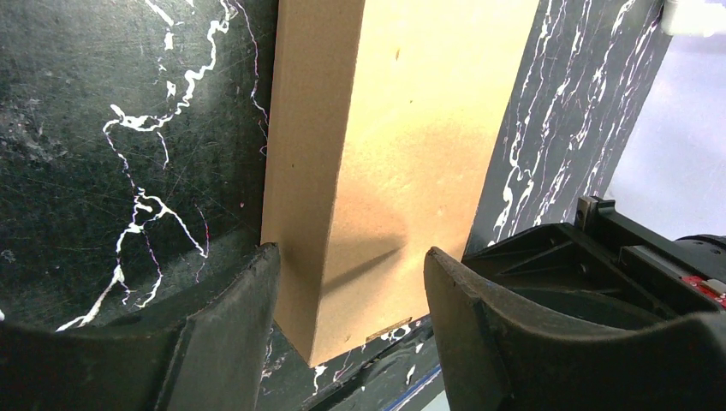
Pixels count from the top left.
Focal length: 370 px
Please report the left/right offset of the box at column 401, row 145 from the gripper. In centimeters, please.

1.8 to the right

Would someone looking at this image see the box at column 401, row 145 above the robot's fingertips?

yes

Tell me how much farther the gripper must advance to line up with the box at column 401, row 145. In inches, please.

0.7

